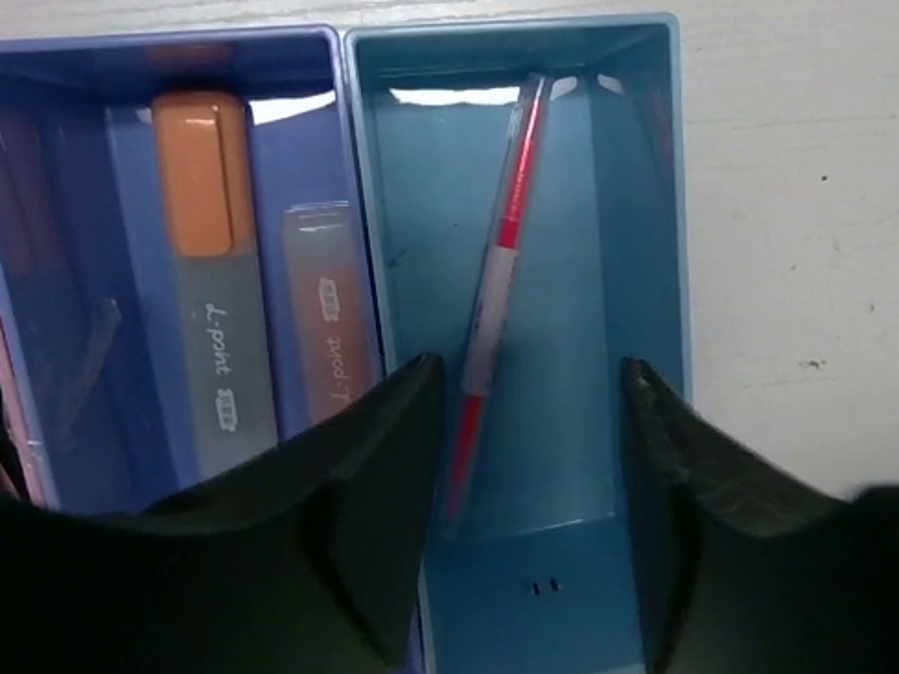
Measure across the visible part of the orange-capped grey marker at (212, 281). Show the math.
True size ≈ 2.3 cm
Endpoints: (177, 286), (261, 275)
Apparent size = sqrt((261 - 177)^2 + (286 - 275)^2) = 85 px
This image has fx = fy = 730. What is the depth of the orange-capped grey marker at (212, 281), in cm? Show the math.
Depth = focal length * true size / apparent size = 730 * 2.3 / 85 = 19.8 cm
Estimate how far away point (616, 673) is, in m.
0.187
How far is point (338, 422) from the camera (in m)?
0.105
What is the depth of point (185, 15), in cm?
20.6
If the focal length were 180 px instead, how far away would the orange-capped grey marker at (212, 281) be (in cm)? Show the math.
Depth = focal length * true size / apparent size = 180 * 2.3 / 85 = 4.9 cm
